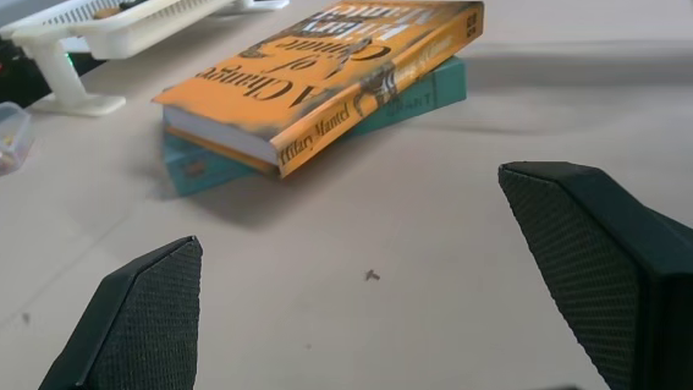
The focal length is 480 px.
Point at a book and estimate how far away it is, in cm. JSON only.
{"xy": [268, 108], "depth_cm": 31.4}
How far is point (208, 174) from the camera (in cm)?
34.7
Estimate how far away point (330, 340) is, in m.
0.212
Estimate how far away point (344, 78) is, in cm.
31.9
